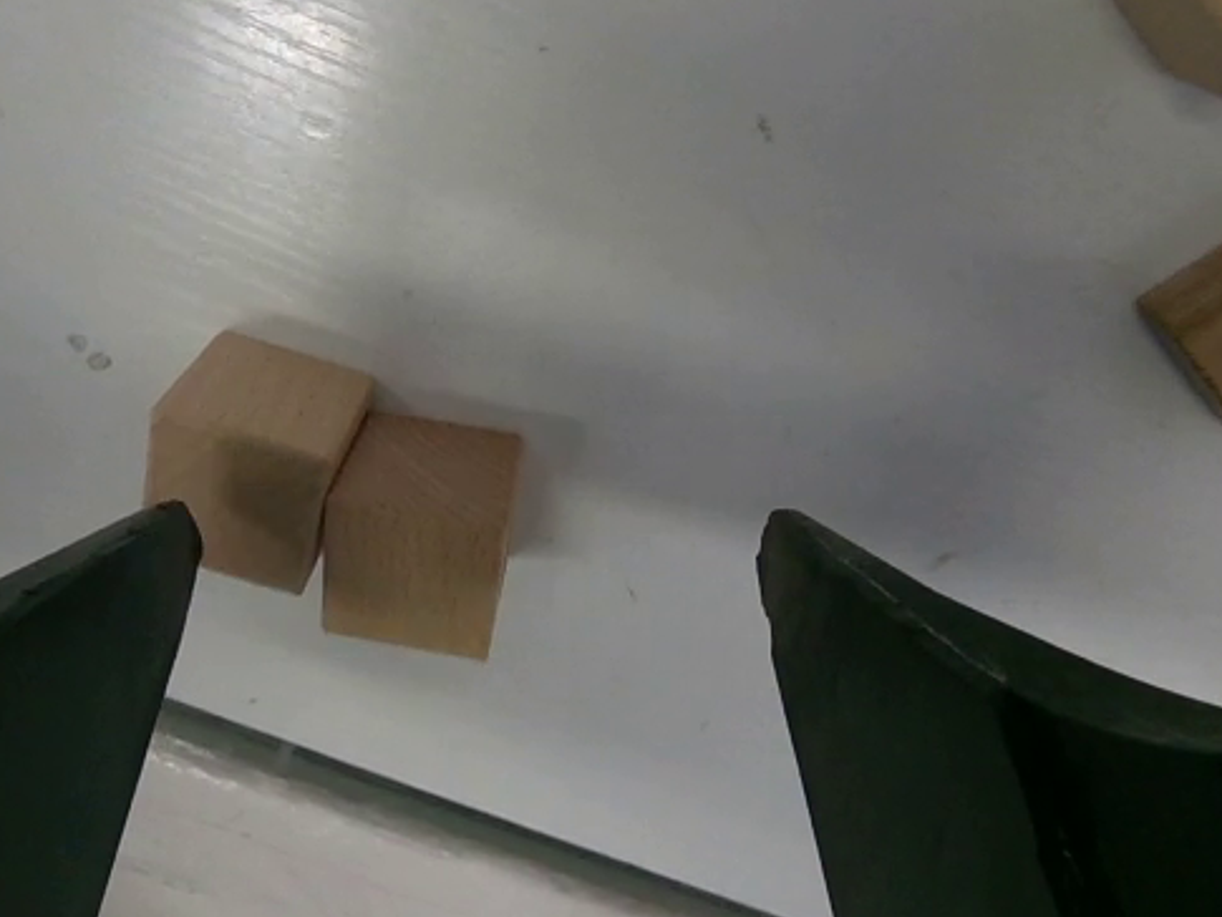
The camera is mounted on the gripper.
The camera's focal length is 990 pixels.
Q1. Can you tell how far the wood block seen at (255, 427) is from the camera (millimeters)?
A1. I'd say 165 millimeters.

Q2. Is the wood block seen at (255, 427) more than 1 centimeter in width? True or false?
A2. True

